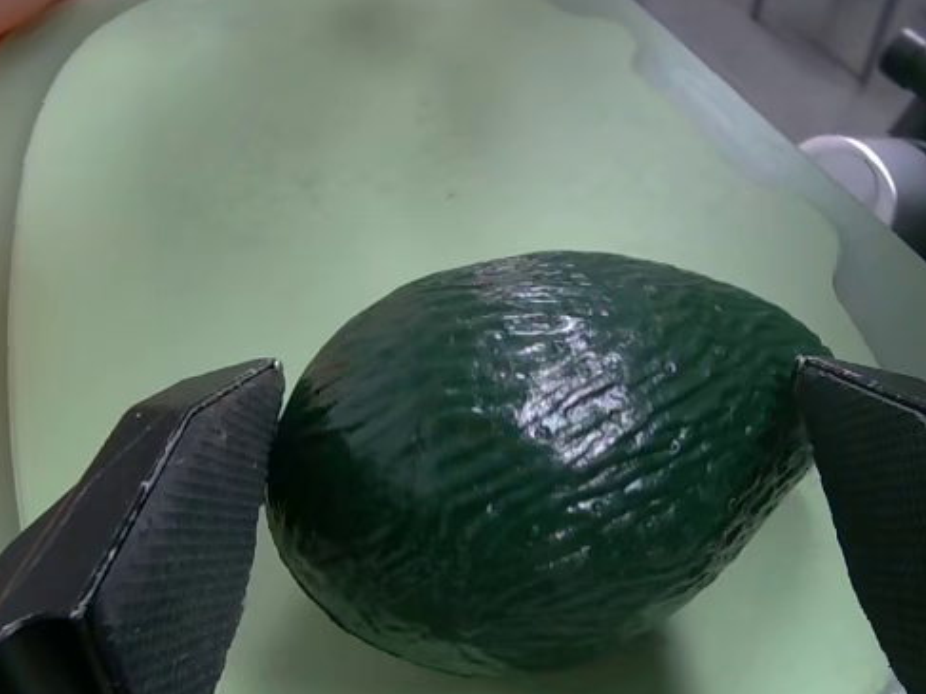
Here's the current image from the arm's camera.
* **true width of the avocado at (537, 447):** 6.6cm
